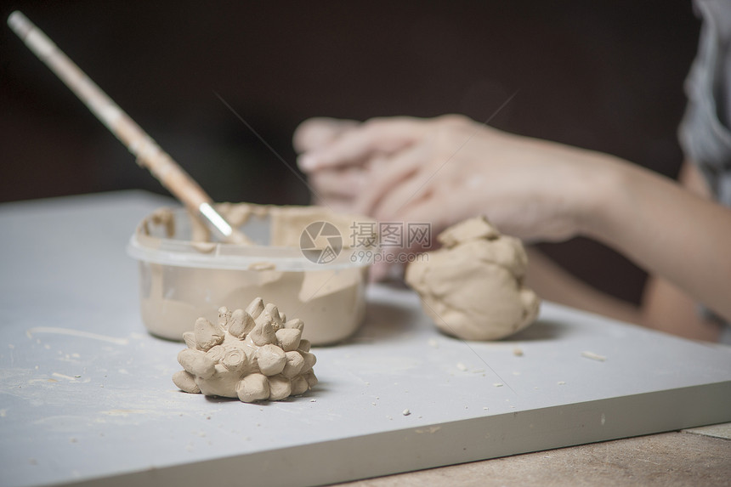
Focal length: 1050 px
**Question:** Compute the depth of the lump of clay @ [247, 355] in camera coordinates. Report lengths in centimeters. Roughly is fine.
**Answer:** 43 cm.

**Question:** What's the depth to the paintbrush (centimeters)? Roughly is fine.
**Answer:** 57 cm.

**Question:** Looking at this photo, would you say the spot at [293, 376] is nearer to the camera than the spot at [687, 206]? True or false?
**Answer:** True.

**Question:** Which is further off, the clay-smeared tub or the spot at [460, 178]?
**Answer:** The spot at [460, 178].

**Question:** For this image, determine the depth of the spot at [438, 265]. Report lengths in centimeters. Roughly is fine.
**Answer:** 52 cm.

